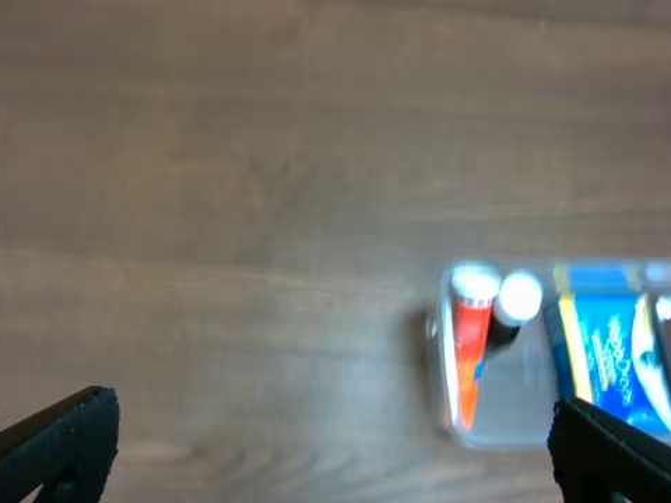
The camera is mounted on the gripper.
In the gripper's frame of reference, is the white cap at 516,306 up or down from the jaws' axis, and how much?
Down by 0.107 m
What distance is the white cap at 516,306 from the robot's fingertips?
Roughly 0.266 m
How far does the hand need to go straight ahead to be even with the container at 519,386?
Roughly 0.248 m
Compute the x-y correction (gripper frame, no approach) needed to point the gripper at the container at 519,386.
Right by 0.171 m, down by 0.221 m
